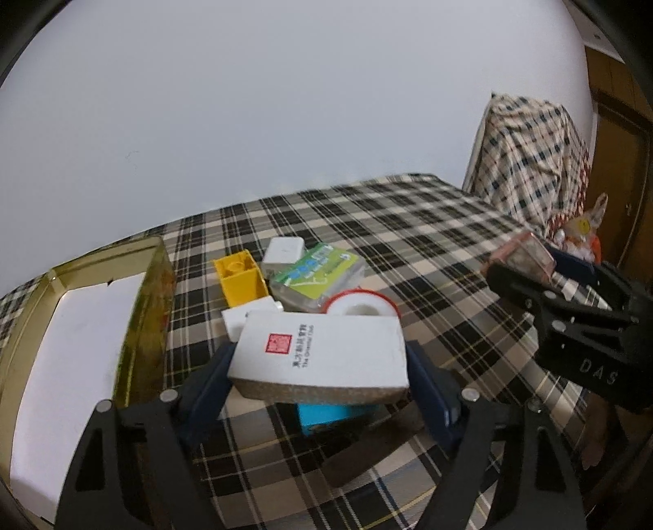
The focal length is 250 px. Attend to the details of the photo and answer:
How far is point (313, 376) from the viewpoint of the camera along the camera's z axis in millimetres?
100

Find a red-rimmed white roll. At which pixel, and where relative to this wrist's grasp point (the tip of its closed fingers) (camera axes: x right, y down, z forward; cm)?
(359,306), offset (3.1, -1.4, 5.7)

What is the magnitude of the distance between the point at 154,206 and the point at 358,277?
352 mm

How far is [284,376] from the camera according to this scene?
3.95 inches

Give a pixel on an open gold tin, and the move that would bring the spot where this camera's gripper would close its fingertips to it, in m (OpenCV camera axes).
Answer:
(151, 310), offset (-0.132, -0.010, 0.034)

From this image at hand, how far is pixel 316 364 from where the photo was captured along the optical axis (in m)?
0.105

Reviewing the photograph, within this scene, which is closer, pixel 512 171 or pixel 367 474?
pixel 367 474

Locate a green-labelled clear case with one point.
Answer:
(318, 273)

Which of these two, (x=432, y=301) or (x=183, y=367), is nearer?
(x=183, y=367)

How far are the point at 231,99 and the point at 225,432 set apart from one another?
0.415 metres

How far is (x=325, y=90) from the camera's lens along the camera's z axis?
1.126 ft

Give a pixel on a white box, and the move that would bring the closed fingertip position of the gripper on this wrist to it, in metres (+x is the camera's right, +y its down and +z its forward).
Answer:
(323,351), offset (0.002, -0.002, -0.020)

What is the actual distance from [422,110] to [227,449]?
0.646m

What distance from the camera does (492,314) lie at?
0.201 m

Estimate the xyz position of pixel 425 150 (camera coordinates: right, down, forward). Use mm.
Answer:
(258, -312, 512)

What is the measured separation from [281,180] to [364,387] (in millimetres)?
403

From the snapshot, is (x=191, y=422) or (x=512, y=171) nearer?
(x=191, y=422)

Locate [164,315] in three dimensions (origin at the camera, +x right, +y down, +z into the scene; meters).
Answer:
(-0.136, 0.032, 0.187)

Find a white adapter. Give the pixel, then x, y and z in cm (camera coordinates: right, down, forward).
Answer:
[284, 251], at (-3.6, -2.8, 25.1)

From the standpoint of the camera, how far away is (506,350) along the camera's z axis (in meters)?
0.168

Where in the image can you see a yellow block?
[241, 281]

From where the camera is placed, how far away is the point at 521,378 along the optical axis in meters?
0.144

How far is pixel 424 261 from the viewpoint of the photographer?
0.272 meters
